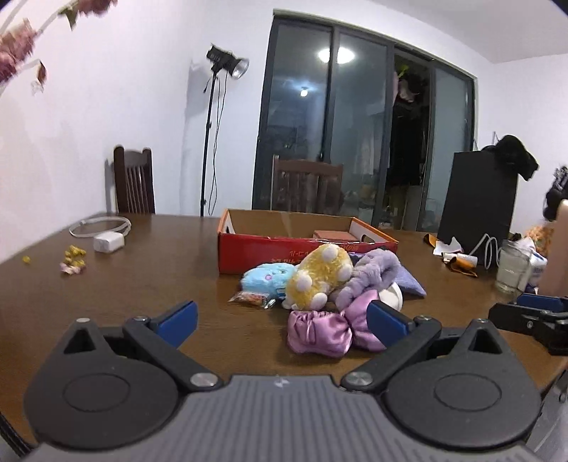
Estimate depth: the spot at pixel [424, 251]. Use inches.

26

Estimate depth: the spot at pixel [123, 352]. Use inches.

3

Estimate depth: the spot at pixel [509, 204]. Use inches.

22

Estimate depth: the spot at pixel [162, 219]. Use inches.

29

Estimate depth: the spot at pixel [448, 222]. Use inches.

30

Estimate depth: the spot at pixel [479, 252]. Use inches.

23

